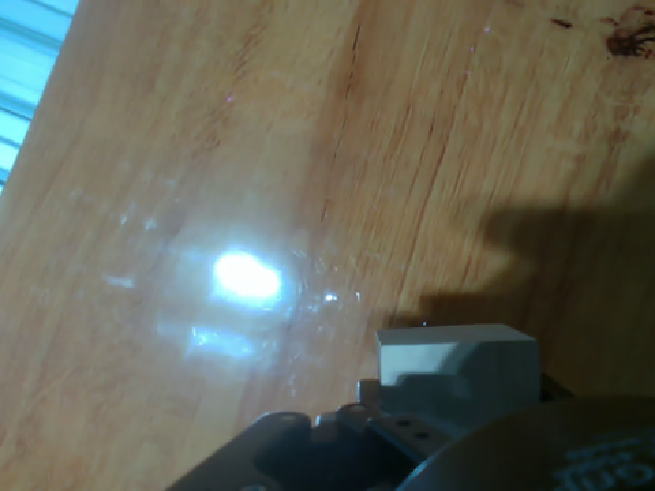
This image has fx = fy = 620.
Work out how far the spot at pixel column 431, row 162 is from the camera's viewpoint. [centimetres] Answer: 39.1 centimetres
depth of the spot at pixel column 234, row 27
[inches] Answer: 15.6 inches
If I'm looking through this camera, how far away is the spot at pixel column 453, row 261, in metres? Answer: 0.389 metres
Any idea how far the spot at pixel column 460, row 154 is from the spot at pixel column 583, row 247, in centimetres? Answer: 9.8 centimetres
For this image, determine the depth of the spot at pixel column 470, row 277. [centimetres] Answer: 38.9 centimetres
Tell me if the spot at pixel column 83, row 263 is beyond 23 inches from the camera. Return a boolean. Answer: False
